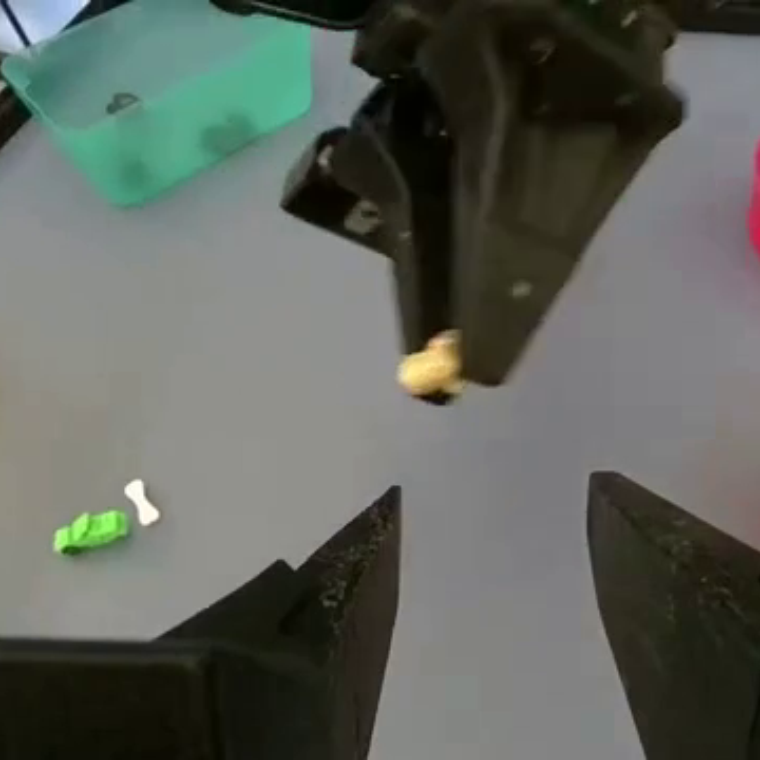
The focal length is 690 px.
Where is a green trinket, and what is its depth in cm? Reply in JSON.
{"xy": [91, 535], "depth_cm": 31.4}
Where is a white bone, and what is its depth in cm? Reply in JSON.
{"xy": [142, 503], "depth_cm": 33.2}
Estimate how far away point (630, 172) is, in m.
0.16
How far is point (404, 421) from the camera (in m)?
0.35
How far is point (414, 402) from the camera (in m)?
0.36
